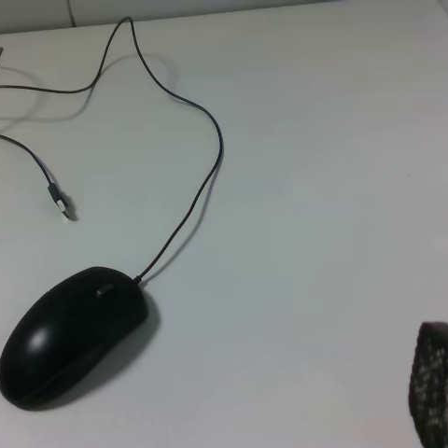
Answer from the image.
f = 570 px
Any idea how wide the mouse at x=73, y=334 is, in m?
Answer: 0.059 m.
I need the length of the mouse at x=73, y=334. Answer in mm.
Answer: 110 mm.
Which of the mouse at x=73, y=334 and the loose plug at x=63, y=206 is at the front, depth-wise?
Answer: The mouse.
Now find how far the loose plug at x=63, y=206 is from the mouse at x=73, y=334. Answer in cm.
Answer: 13.8 cm.
